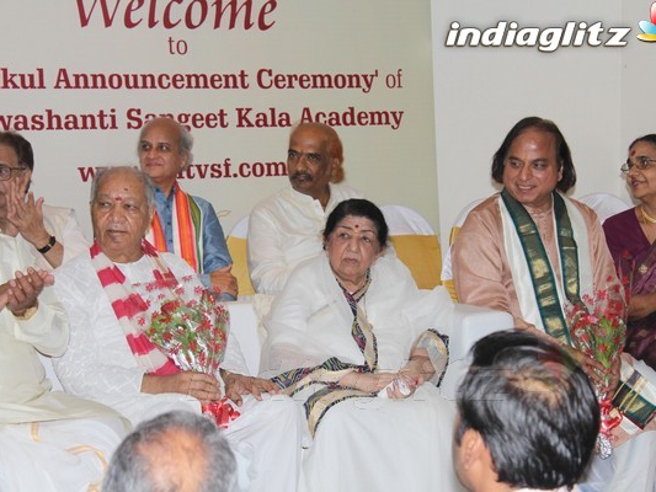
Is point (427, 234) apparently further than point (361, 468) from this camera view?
Yes

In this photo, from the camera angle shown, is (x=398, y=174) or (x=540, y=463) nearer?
(x=540, y=463)

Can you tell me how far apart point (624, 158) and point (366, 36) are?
6.63 feet

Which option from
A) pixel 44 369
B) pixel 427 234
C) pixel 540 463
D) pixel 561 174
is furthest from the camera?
pixel 427 234

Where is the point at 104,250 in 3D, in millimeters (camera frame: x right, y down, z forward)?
(-913, 18, 4155)

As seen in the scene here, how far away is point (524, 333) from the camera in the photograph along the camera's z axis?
7.23 feet

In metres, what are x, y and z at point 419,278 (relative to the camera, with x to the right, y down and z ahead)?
(0.52, 0.19, 5.86)

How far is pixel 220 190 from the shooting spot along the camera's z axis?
6.07 meters

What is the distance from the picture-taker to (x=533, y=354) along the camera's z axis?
2.09 m

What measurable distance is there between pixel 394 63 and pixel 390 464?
312 cm

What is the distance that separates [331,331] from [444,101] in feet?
9.03

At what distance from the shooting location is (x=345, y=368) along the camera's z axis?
4.30 m

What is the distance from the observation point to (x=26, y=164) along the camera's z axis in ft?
15.4

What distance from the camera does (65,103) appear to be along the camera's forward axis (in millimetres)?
5732

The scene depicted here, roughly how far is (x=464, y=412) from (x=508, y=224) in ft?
9.64

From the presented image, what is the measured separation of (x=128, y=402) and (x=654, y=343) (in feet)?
8.16

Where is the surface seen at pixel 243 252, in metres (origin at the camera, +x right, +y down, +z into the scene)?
(-0.47, 0.04, 5.59)

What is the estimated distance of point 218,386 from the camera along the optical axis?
4.00 meters

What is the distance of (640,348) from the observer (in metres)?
4.85

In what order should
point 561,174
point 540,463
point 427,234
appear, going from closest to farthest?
point 540,463 → point 561,174 → point 427,234

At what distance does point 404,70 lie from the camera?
6477mm

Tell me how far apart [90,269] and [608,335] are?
2.14 metres

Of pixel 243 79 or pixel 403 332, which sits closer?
pixel 403 332
